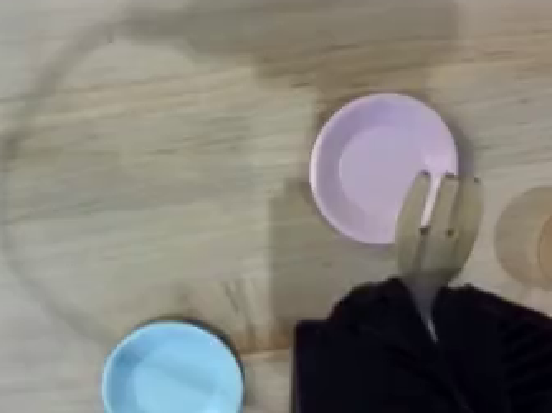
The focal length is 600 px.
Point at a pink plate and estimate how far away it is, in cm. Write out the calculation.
Position in the image: (385, 141)
Edges: (325, 218), (429, 107)
Size in the image = sqrt((429 - 325)^2 + (218 - 107)^2) = 152 px
True size ≈ 7.9 cm
Depth = focal length * true size / size in the image = 600 * 7.9 / 152 = 31.2 cm
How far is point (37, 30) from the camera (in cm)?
30.6
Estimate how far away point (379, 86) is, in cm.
32.1
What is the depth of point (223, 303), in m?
0.34
